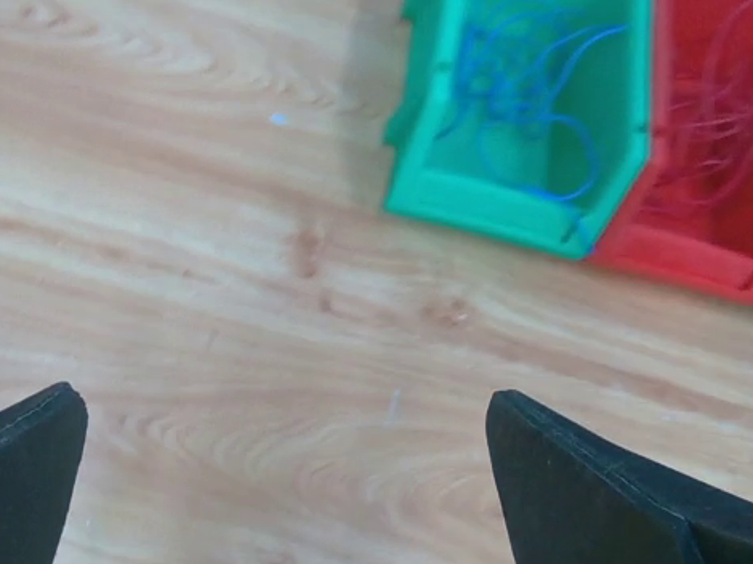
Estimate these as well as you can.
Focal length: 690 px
What's the approach-axis offset to the red bin at (x=729, y=210) from the fingertips? -> About 25.1 centimeters.
left or right of the gripper, the red bin at (x=729, y=210)? -> Right.
